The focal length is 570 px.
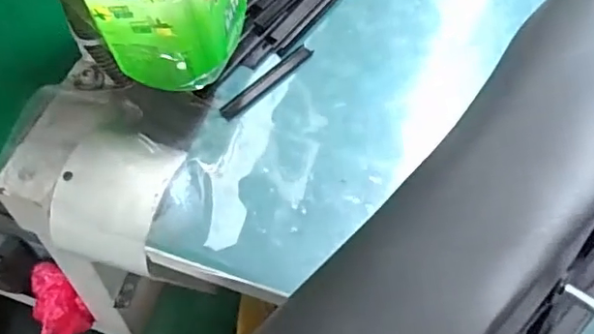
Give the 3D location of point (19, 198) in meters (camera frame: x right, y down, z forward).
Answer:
(-0.182, 0.021, 0.364)

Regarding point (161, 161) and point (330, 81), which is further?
point (330, 81)

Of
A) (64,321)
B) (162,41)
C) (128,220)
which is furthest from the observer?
(64,321)

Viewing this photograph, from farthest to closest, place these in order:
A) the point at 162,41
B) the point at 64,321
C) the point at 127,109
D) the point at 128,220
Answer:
the point at 64,321 > the point at 127,109 > the point at 128,220 > the point at 162,41

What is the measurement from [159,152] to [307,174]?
0.336 feet

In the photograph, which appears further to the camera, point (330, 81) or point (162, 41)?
point (330, 81)

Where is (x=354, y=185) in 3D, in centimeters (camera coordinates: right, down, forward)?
(3.9, 1.2, 38.7)

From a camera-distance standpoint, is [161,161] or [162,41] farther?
[161,161]

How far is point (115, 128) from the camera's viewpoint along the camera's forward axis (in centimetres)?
39.6

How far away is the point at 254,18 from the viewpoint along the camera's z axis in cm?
45.1

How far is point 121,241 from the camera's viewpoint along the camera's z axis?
0.369m

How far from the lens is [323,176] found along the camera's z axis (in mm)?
390

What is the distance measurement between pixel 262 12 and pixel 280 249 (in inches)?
7.99

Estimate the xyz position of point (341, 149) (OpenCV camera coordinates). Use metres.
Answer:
(0.031, -0.013, 0.403)

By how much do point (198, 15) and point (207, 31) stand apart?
0.044ft

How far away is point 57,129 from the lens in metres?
0.389

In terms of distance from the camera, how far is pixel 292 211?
1.224ft

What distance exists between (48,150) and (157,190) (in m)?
0.086

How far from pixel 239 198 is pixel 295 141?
60 mm

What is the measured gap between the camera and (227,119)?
1.342ft

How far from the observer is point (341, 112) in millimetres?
420

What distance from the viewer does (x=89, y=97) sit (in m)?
0.402

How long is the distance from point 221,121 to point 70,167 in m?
0.108
